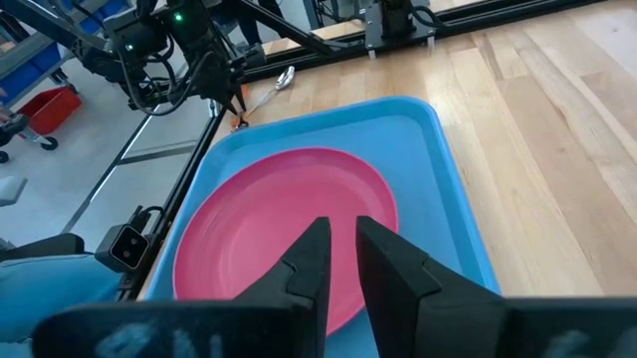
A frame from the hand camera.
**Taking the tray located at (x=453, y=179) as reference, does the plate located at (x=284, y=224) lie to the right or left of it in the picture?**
left

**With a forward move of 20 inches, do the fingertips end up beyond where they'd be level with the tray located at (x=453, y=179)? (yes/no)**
yes

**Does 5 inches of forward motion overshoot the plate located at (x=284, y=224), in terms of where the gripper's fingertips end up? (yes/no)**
no

